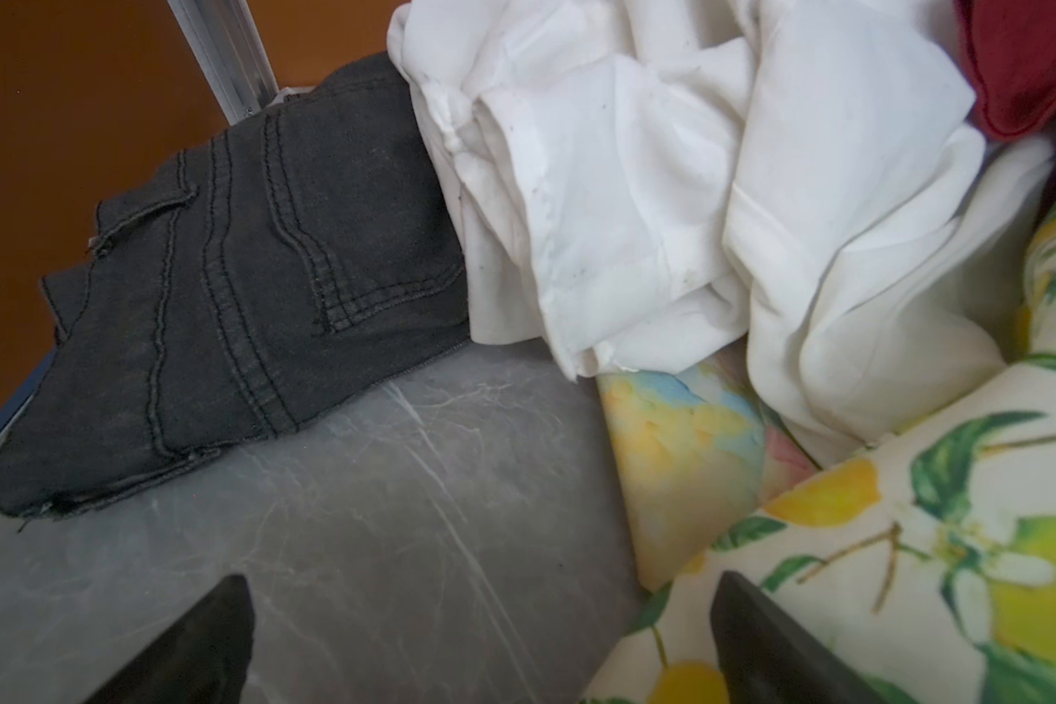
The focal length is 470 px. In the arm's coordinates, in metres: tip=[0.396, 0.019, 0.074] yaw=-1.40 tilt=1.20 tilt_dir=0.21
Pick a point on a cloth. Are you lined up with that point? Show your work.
Cloth: pixel (269, 284)
Spot straight below the gripper: (502, 665)
Offset right in the picture: about -0.086 m
Offset up in the picture: about 0.112 m
Picture right, in the arm's axes = (cos(yaw), sin(yaw)) = (cos(-1.40), sin(-1.40)) = (0.170, -0.985)
Picture up, in the arm's axes = (-sin(yaw), cos(yaw)) = (0.985, 0.170)
Move = offset right * picture right + offset up * picture up = -0.086 * (0.170, -0.985) + 0.112 * (0.985, 0.170) = (0.096, 0.104) m
New position = tip + move = (0.396, 0.019) + (0.096, 0.104) = (0.492, 0.123) m
Distance to move = sqrt(0.096^2 + 0.104^2) = 0.142 m
Lined up (within 0.02 m)? 0.142 >= 0.02, so no
